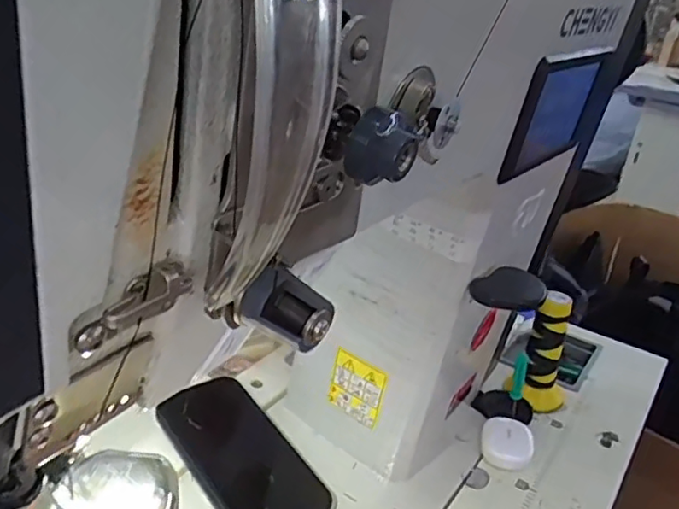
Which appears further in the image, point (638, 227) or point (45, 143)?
point (638, 227)

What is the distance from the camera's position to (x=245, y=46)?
0.494ft

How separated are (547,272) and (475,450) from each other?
2.180 feet

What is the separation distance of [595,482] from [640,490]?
9.49 inches

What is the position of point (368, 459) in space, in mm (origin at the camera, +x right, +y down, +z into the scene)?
(26, 181, 538)

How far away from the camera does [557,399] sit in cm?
64.5

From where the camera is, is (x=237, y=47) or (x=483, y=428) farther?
(x=483, y=428)

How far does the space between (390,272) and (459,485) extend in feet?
0.713

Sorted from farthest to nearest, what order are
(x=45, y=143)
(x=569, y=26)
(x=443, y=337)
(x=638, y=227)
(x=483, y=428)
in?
(x=638, y=227) > (x=483, y=428) > (x=443, y=337) > (x=569, y=26) > (x=45, y=143)

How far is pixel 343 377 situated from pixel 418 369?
7.3cm

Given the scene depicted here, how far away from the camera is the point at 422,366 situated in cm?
47.1

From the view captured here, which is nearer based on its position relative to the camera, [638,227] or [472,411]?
[472,411]

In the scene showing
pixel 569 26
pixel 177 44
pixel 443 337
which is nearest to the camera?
pixel 177 44

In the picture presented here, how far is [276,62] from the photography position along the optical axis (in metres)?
0.152

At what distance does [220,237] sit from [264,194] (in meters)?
0.019

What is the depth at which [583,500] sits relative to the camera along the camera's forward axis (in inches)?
20.70

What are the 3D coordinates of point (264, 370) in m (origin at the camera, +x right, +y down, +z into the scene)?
(-0.076, 0.117, 0.617)

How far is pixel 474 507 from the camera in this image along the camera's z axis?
51.5 cm

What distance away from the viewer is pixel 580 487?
0.538 meters

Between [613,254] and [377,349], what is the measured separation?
115.9 centimetres

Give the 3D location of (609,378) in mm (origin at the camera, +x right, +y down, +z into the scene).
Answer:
(307, 141, 687)

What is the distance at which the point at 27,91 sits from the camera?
116mm

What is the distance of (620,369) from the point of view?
2.329ft
